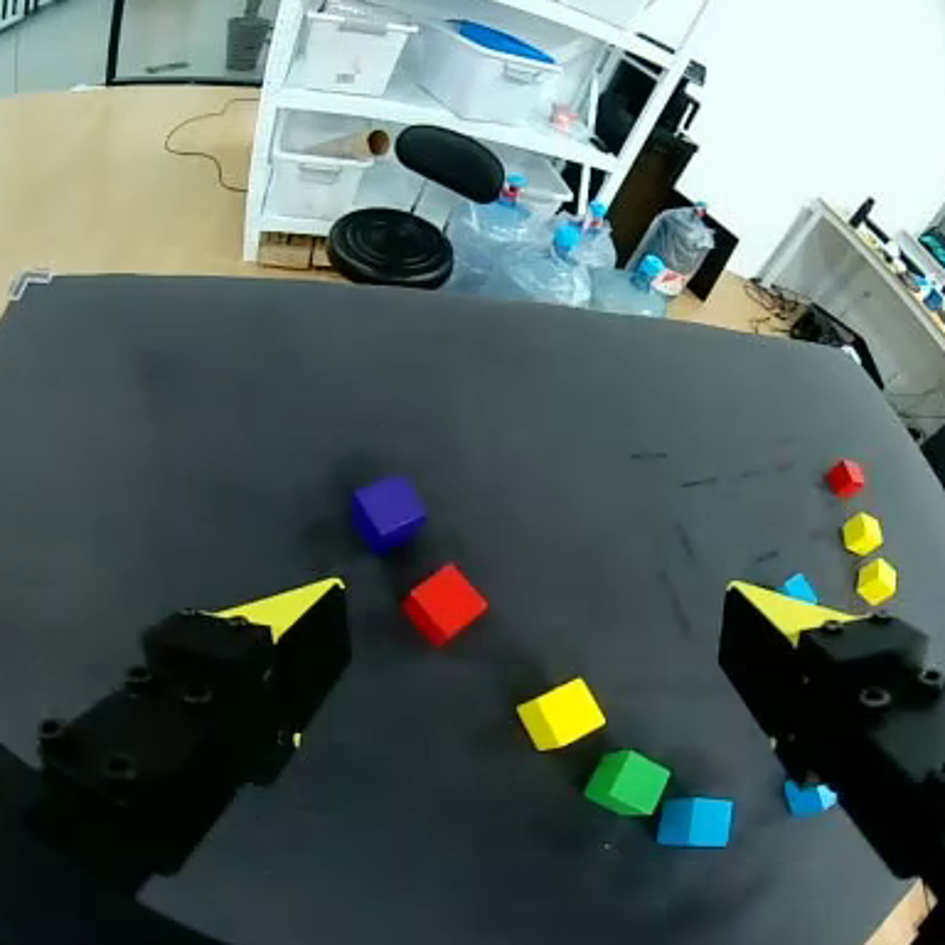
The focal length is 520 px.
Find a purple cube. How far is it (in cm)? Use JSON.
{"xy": [387, 510], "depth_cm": 27.0}
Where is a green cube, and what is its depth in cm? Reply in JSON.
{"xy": [626, 783], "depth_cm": 21.1}
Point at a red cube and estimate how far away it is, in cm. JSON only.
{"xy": [446, 604], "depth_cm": 24.8}
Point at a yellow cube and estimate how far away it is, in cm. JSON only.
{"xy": [562, 714], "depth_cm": 22.8}
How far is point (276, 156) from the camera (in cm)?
120.2
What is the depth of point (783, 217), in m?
2.47
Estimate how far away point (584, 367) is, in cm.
47.1
